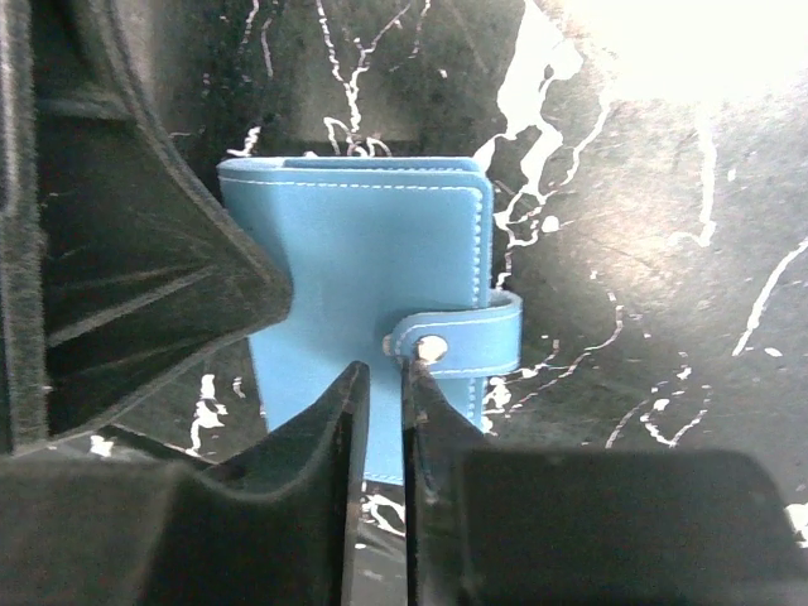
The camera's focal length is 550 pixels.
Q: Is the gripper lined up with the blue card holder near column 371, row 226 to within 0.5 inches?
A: no
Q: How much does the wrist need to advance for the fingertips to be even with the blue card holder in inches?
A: 1.1 inches
